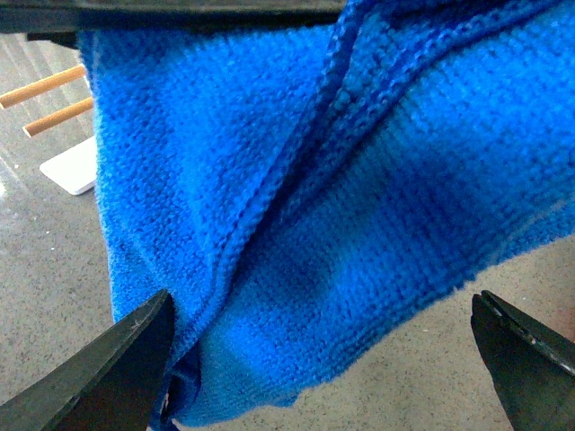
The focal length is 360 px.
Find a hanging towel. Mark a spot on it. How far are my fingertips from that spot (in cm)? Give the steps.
Where the fingertips would meet: at (316, 300), depth ≈ 10.0 cm
Hanging towel: at (314, 198), depth ≈ 7.3 cm
Ahead = object depth - fingertip depth = 7.3 - 10.0 = -2.7 cm
Right of the fingertips ≈ -0.2 cm
Down from the fingertips ≈ -2.7 cm
Total distance = sqrt(ahead^2 + right^2 + down^2) = sqrt((-2.7)^2 + (-0.2)^2 + (-2.7)^2) = 3.8 cm
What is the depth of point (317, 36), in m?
0.07
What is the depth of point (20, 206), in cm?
47.9
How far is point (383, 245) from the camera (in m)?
0.07
